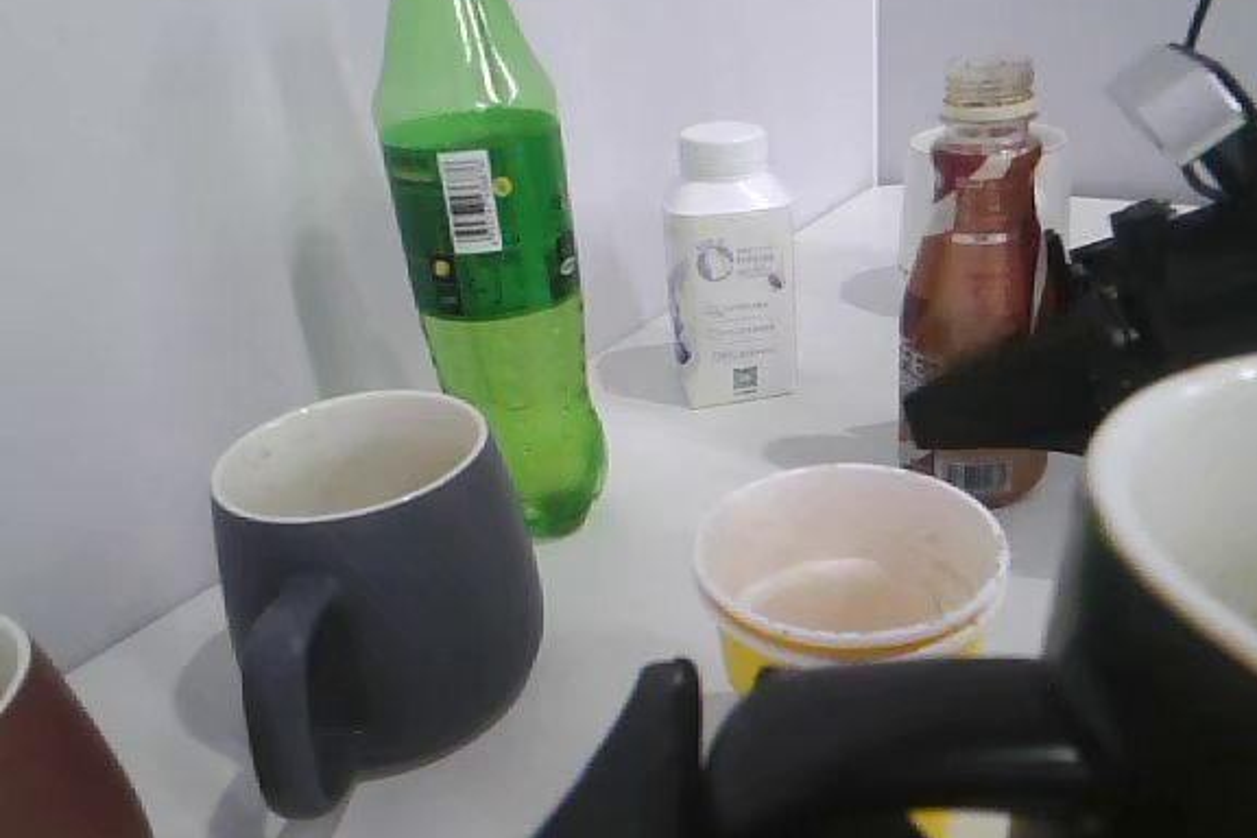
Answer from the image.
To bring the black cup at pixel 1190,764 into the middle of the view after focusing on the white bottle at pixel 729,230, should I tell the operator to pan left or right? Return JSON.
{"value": "right"}
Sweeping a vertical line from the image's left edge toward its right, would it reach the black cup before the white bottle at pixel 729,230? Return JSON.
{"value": "no"}
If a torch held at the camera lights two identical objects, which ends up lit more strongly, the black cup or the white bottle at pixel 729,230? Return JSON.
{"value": "the black cup"}
